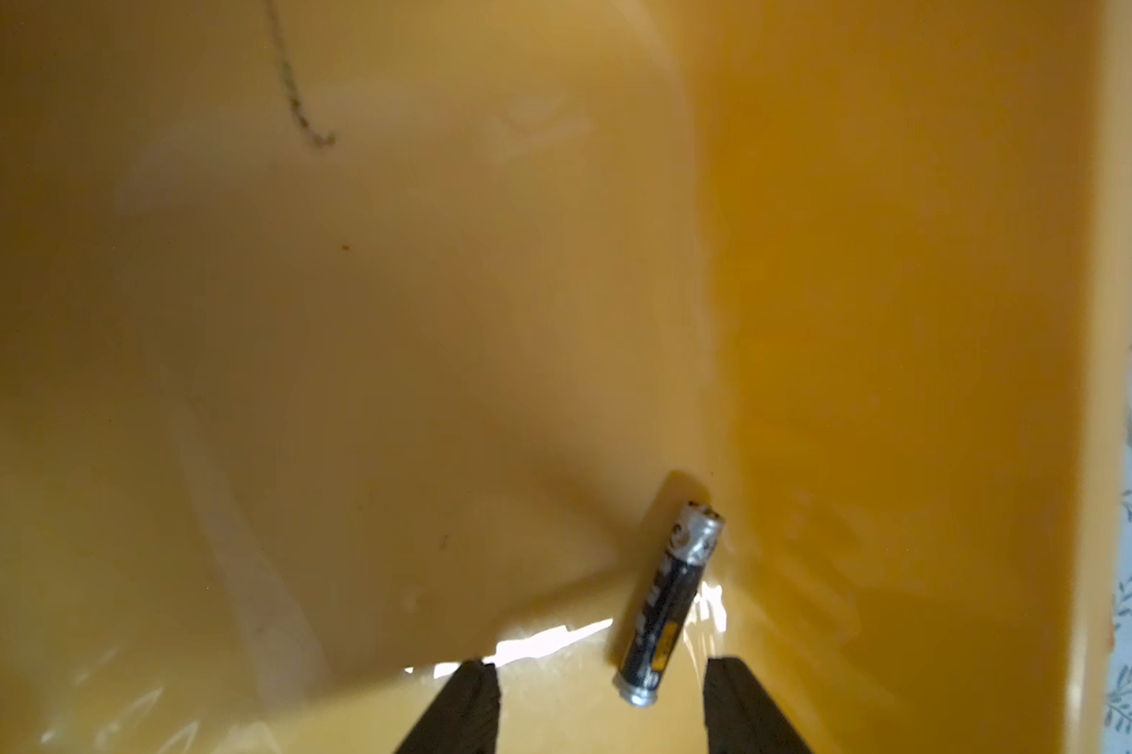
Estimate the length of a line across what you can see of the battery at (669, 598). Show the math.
True size ≈ 4.4 cm
Edges: (629, 703), (706, 506)
Apparent size = √((706 − 629)² + (703 − 506)²) = 212 px
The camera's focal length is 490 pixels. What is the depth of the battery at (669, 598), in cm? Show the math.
Distance from the camera = focal length × true size ÷ apparent size = 490 × 4.4 ÷ 212 = 10.2 cm
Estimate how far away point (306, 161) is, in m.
0.077
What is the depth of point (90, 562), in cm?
7.9
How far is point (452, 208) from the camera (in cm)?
8.2
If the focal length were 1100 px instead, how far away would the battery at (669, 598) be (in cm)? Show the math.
Distance from the camera = focal length × true size ÷ apparent size = 1100 × 4.4 ÷ 212 = 22.8 cm
